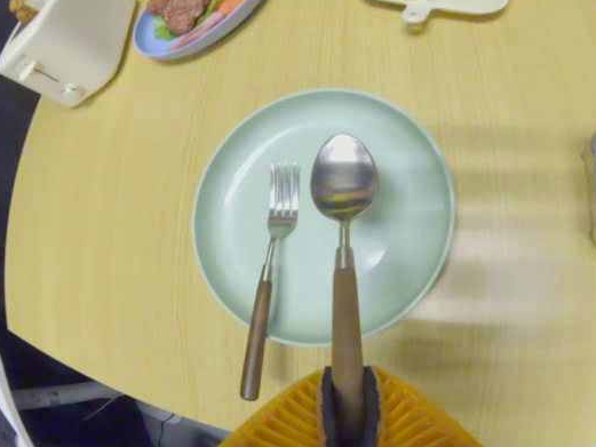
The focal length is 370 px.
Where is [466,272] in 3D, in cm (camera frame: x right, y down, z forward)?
(11.7, 4.1, 23.9)

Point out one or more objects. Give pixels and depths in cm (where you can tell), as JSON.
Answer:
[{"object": "plate", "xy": [411, 167], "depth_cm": 25.6}, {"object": "spoon", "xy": [346, 246]}, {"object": "fork", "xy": [268, 270], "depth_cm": 27.1}]

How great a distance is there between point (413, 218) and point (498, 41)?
0.201 metres

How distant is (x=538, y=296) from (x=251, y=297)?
21.7 centimetres

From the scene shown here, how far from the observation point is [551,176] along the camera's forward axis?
221mm

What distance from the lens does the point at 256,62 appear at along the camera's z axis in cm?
34.5

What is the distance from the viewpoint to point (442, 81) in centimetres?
26.6

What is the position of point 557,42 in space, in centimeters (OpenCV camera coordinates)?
(22.2, -18.5, 22.6)

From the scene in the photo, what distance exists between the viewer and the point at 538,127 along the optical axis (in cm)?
22.9

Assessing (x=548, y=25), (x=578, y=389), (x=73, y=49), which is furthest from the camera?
(x=73, y=49)

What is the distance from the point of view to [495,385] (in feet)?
0.706

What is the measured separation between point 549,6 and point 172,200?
439 mm

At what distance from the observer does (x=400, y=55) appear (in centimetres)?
28.4

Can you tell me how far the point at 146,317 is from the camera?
351 millimetres

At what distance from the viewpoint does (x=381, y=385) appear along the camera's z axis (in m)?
0.120

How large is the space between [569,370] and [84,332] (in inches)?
20.35

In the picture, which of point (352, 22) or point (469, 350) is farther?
point (352, 22)

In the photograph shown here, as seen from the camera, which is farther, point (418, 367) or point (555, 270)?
point (418, 367)
